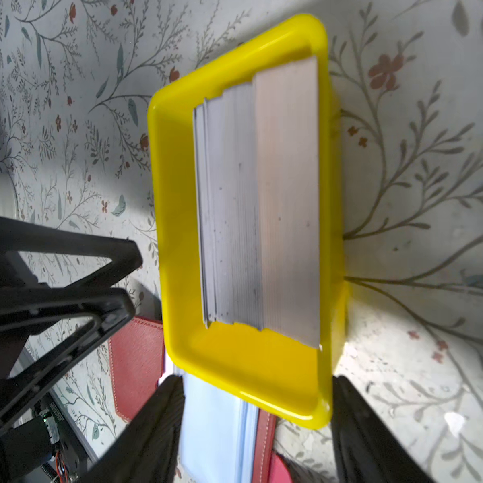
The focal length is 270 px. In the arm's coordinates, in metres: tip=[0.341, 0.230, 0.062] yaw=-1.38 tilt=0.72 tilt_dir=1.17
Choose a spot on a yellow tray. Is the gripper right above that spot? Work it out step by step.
Yellow tray: at (236, 364)
Going straight down, the gripper lands at: (321, 338)
Gap right in the picture ~ -0.027 m
Gap up in the picture ~ -0.007 m
Picture right, in the arm's axes = (cos(yaw), sin(yaw)) = (cos(-1.38), sin(-1.38)) = (0.190, -0.982)
Picture up, in the arm's axes = (-sin(yaw), cos(yaw)) = (0.982, 0.190)
Move = gap right * picture right + gap up * picture up = -0.027 * (0.190, -0.982) + (-0.007) * (0.982, 0.190) = (-0.012, 0.025) m
New position = tip + move = (0.341, 0.230) + (-0.012, 0.025) = (0.329, 0.255) m
Length of the move = sqrt((-0.012)**2 + 0.025**2) = 0.028 m
Lined up (within 0.02 m)? 0.028 >= 0.02, so no
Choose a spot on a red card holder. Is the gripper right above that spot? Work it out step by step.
Red card holder: at (137, 341)
Going straight down, the gripper lands at: (321, 338)
Gap right in the picture ~ -0.149 m
Gap up in the picture ~ -0.037 m
Picture right, in the arm's axes = (cos(yaw), sin(yaw)) = (cos(-1.38), sin(-1.38)) = (0.190, -0.982)
Picture up, in the arm's axes = (-sin(yaw), cos(yaw)) = (0.982, 0.190)
Move = gap right * picture right + gap up * picture up = -0.149 * (0.190, -0.982) + (-0.037) * (0.982, 0.190) = (-0.065, 0.139) m
New position = tip + move = (0.341, 0.230) + (-0.065, 0.139) = (0.276, 0.369) m
Length of the move = sqrt((-0.065)**2 + 0.139**2) = 0.153 m
Lined up (within 0.02 m)? 0.153 >= 0.02, so no
